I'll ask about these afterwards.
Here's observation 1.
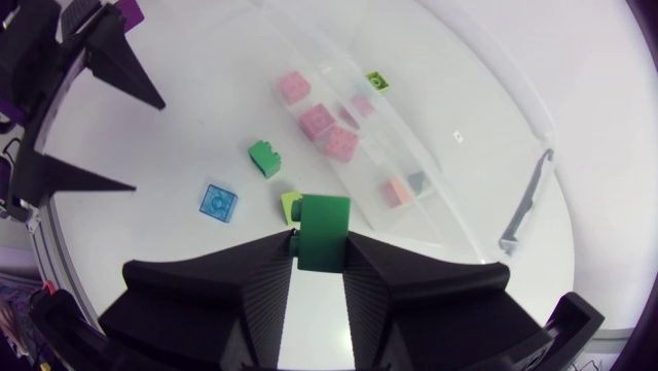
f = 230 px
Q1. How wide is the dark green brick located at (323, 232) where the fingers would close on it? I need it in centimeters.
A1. 2.0 cm

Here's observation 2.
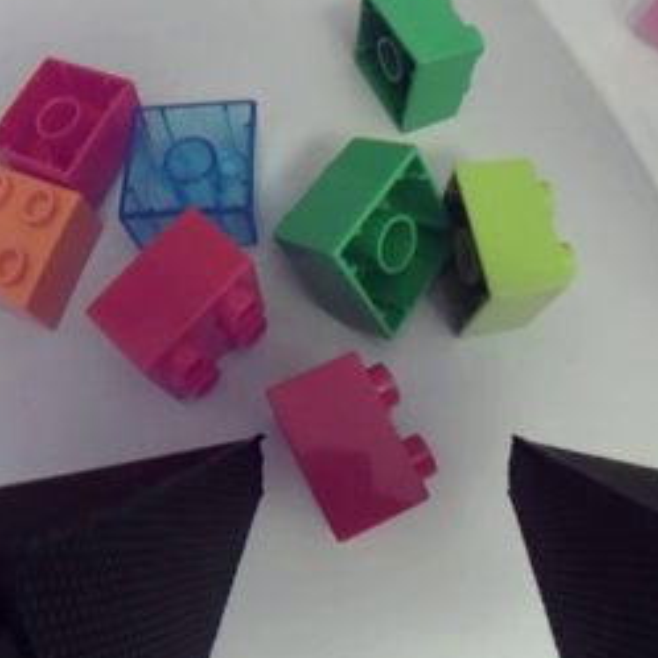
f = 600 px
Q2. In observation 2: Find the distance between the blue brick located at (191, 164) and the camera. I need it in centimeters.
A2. 13.5 cm

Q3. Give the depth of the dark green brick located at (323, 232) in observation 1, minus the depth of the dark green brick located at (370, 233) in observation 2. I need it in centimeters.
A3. -3.2 cm

